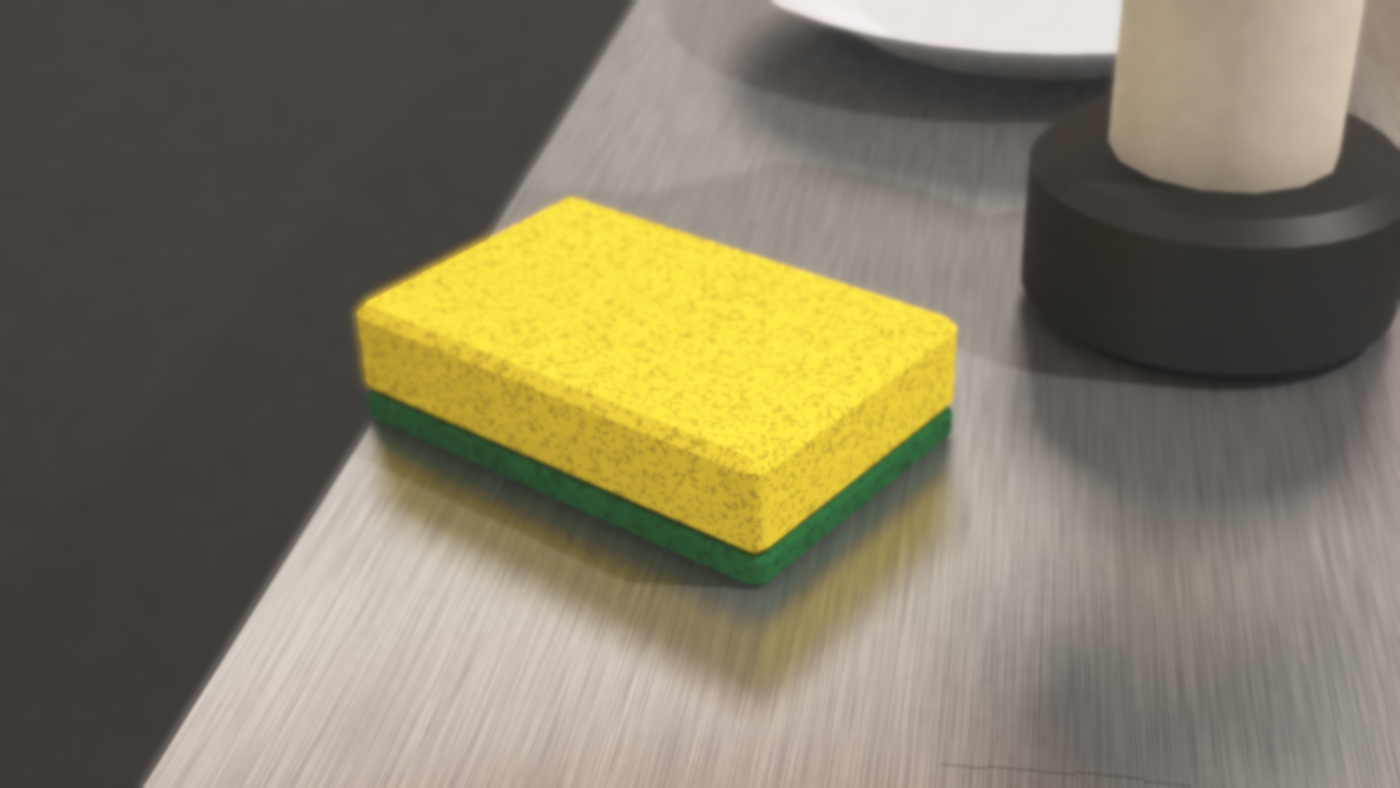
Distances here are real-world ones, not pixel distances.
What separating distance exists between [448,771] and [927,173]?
0.753ft

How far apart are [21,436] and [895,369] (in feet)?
5.385

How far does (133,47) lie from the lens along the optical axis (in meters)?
2.771

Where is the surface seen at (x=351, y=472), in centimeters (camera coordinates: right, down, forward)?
(-6.5, 1.5, 33.4)

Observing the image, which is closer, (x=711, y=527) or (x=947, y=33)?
(x=711, y=527)

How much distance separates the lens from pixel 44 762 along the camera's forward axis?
138.1 centimetres

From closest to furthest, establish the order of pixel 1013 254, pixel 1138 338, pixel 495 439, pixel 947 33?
1. pixel 495 439
2. pixel 1138 338
3. pixel 1013 254
4. pixel 947 33

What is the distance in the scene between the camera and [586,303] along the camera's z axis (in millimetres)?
336

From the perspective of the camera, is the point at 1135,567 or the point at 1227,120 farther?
the point at 1227,120

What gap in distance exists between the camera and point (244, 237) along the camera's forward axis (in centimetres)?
217.6

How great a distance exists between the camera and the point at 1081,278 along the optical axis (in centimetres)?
35.5

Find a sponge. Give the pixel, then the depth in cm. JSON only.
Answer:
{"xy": [663, 381], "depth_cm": 31.0}

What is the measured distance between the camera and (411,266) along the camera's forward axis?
2.096m

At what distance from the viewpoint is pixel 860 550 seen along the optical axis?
0.309 meters

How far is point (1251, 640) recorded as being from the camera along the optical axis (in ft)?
0.935

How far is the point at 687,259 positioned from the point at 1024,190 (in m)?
0.118

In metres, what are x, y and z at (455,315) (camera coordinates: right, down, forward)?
(-0.045, -0.015, 0.333)

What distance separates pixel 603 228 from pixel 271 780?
14.1cm
